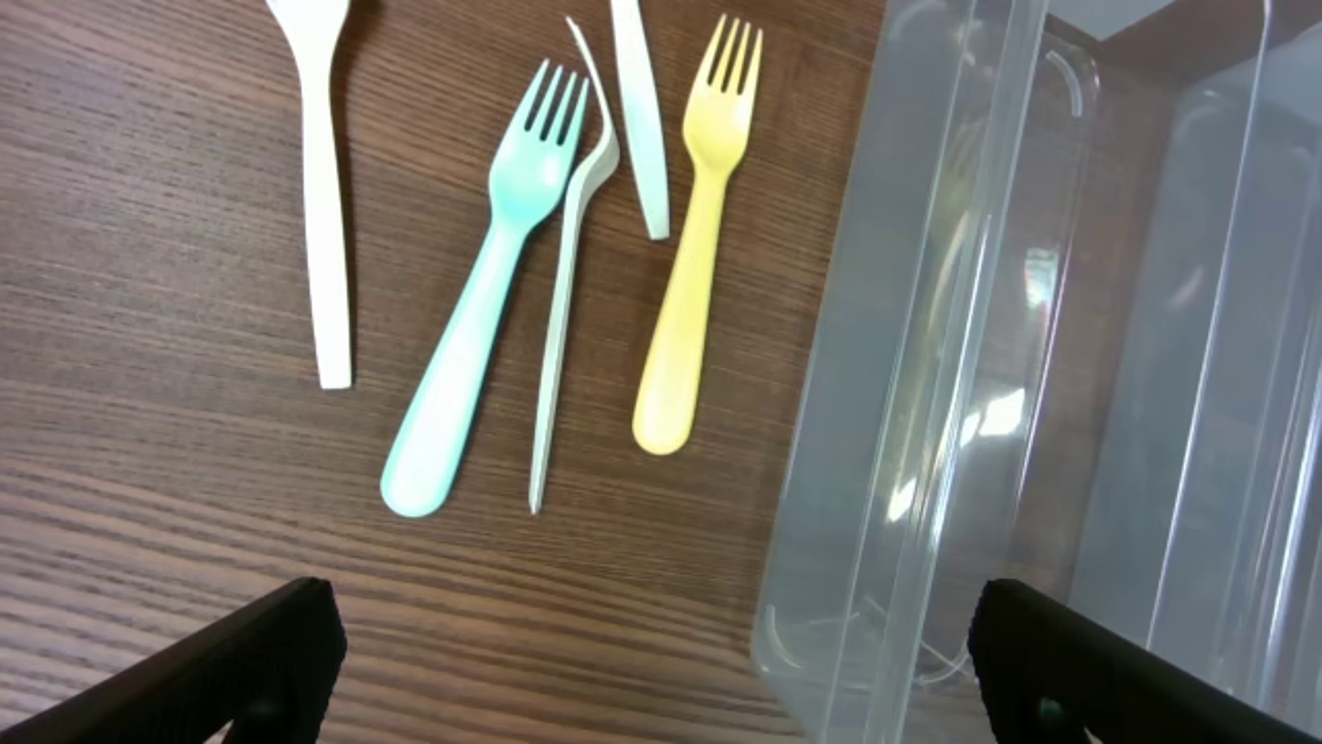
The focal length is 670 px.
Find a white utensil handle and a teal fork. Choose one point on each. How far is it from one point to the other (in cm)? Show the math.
White utensil handle: pixel (323, 209), depth ≈ 21.5 cm
Teal fork: pixel (533, 156), depth ≈ 23.1 cm
Difference in the image plane ≈ 6.9 cm
Depth difference = 23.1 - 21.5 = 1.6 cm
Distance = sqrt(difference in the image plane^2 + depth difference^2) = sqrt(6.9^2 + 1.6^2) = 7.1 cm
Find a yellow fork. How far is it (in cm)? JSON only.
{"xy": [717, 120], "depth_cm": 24.9}
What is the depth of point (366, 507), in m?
0.22
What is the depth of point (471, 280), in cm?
22.7
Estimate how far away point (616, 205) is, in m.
0.24
